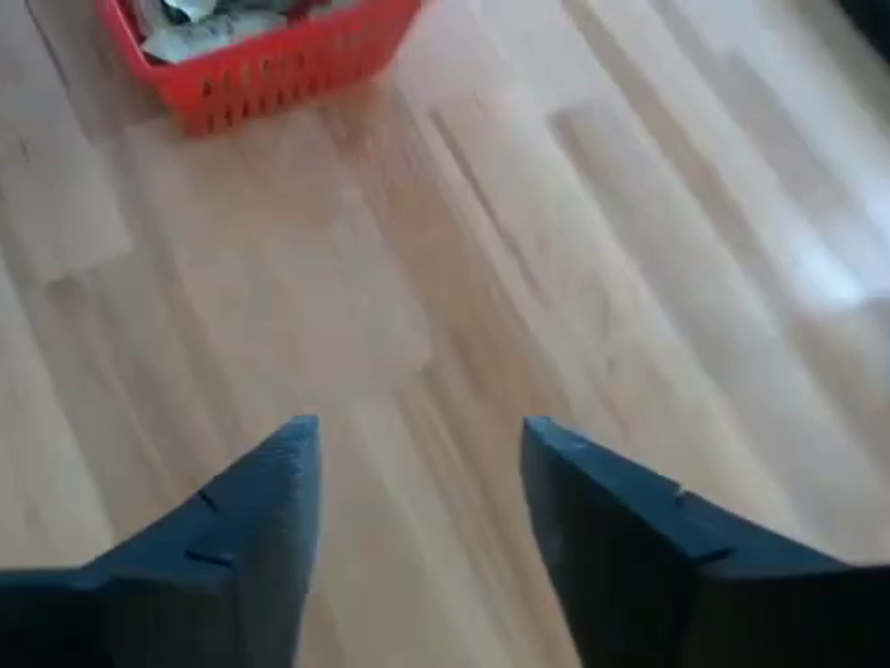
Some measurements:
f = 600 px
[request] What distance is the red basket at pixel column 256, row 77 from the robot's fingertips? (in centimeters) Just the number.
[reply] 16.2
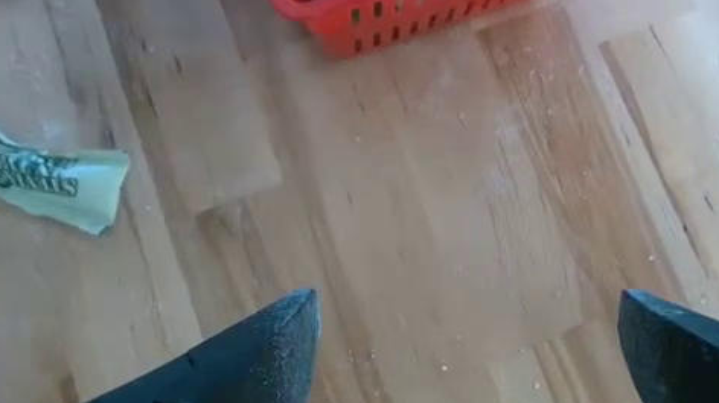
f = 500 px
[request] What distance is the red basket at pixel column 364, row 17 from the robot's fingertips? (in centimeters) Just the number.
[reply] 9.8
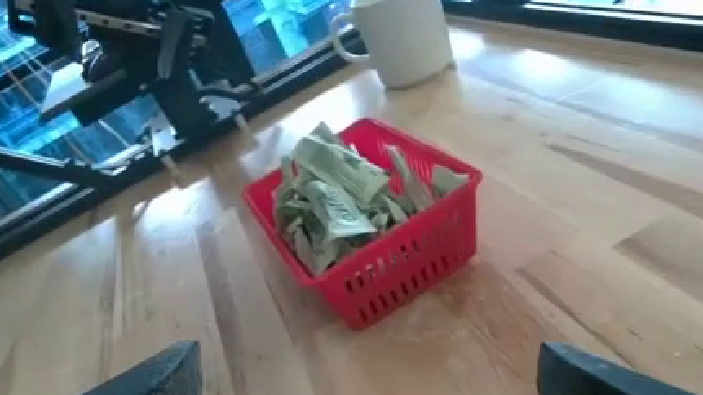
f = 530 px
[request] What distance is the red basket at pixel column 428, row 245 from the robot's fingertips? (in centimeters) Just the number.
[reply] 19.1
